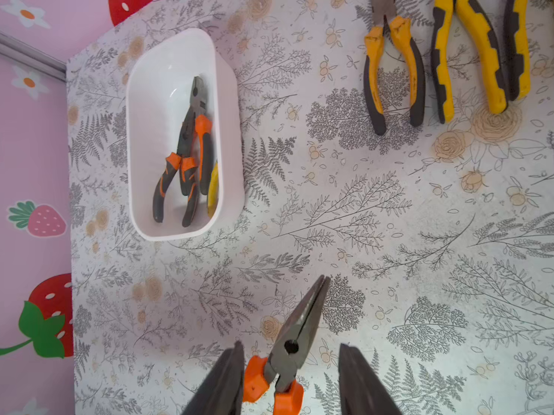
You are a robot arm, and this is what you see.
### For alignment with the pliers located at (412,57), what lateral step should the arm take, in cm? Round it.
12 centimeters to the right

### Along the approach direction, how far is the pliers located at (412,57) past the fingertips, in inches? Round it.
9 inches

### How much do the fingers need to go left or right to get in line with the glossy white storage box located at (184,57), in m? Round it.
0.16 meters to the left

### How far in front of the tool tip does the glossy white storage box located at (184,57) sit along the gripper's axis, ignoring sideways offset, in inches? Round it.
14 inches

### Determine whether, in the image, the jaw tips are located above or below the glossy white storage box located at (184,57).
below

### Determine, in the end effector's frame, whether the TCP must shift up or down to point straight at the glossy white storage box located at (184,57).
up

